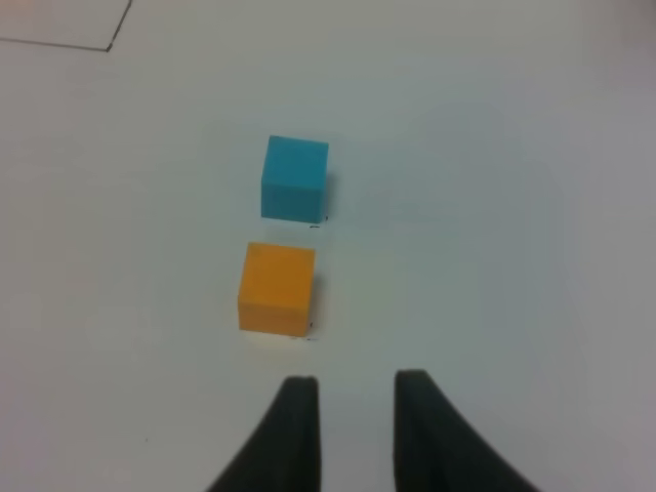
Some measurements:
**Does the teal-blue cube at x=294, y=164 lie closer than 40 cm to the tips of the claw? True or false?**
true

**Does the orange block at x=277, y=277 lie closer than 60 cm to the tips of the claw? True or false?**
true

